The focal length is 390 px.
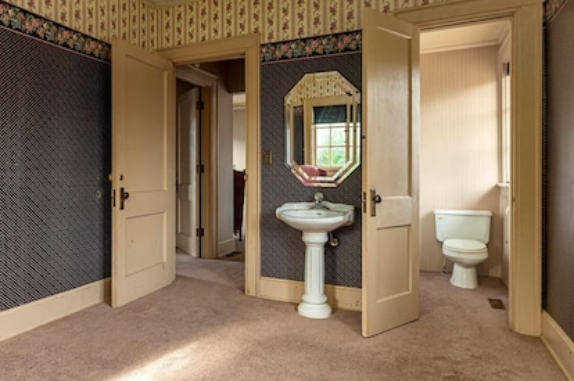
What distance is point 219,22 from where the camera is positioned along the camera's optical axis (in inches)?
136

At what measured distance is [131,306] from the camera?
2928mm

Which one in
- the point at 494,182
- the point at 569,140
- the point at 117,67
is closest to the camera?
the point at 569,140

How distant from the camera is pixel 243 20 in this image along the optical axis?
3.38 m

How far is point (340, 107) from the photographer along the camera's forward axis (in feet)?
10.5

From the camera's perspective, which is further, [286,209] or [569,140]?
[286,209]

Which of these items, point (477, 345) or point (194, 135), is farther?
point (194, 135)

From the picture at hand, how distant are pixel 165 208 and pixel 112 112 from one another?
39.8 inches

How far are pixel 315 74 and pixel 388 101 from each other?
75cm

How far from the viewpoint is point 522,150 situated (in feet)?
9.06

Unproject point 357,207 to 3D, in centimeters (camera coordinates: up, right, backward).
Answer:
(-13, 52, -309)

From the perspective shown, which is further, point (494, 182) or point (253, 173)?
point (494, 182)

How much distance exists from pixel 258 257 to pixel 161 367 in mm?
1443

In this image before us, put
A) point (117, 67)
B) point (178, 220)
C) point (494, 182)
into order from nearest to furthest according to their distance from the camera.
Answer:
point (117, 67), point (494, 182), point (178, 220)

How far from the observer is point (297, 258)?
3248 mm

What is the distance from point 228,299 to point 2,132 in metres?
2.08

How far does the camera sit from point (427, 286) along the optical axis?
3861mm

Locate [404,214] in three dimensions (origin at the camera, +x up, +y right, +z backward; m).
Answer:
(-0.16, 0.79, -2.82)

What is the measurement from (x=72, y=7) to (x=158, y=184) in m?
1.54

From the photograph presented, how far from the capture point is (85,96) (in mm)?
2890

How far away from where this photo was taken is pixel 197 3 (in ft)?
11.5

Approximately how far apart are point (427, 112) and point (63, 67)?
3.65 m

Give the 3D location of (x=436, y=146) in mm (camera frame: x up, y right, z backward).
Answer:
(479, 1582, -4495)
